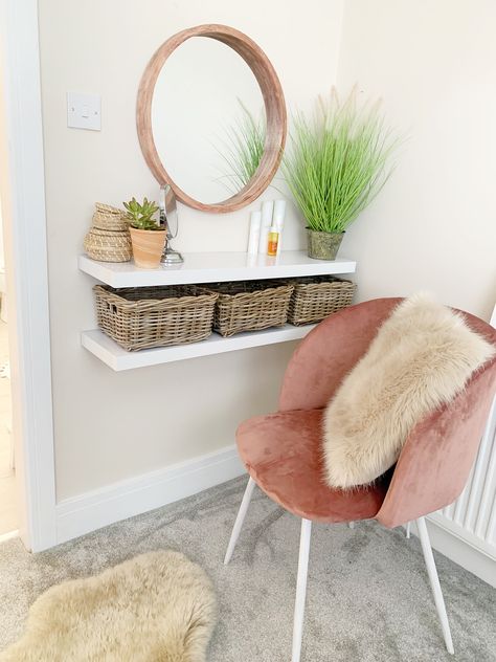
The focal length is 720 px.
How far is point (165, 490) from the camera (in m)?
2.013
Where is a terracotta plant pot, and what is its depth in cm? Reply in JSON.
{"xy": [148, 247], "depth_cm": 162.2}
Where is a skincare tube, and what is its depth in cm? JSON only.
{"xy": [279, 220], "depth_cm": 197.0}
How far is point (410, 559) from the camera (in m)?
1.877
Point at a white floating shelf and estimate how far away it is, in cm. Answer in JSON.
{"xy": [213, 269], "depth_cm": 171.1}
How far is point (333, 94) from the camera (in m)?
2.031
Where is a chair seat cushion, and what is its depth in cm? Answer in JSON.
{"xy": [300, 468], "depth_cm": 157.9}
